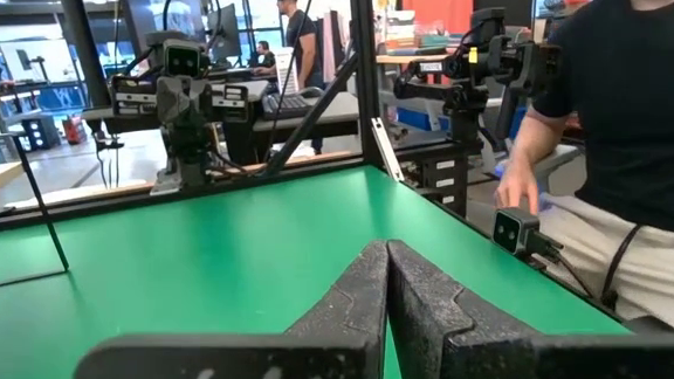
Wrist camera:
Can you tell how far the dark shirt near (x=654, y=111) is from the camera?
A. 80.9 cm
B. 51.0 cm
B.
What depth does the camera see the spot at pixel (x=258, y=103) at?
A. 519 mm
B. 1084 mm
B.
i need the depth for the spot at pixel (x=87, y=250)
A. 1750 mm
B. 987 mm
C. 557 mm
C.
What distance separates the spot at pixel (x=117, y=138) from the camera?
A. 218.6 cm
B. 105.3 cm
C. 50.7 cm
B.
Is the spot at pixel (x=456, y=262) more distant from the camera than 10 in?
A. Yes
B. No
A.
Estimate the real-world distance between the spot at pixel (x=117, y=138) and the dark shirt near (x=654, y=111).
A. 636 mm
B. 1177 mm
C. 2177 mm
B.
